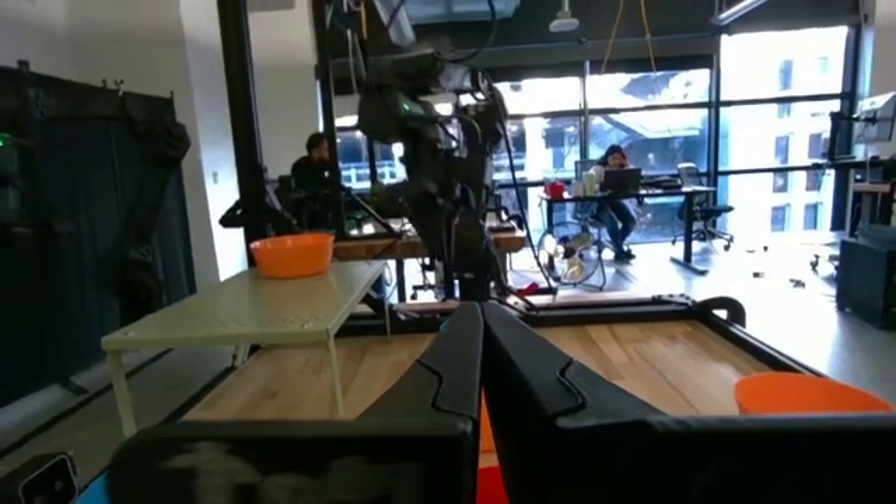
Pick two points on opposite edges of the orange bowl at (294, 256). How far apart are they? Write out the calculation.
Actual size ≈ 11.0 cm
Edge pixels: (255, 260), (333, 252)
Size in pixels = √((333 − 255)² + (260 − 252)²) = 78 px
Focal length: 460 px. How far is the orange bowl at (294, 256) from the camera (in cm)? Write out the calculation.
Distance = focal length × actual size ÷ size in pixels = 460 × 11.0 ÷ 78 = 64.9 cm
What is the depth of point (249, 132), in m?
0.74
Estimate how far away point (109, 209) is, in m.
2.92
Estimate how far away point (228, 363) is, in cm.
69.1
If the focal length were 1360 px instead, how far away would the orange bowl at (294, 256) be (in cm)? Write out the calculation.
Distance = focal length × actual size ÷ size in pixels = 1360 × 11.0 ÷ 78 = 191.8 cm
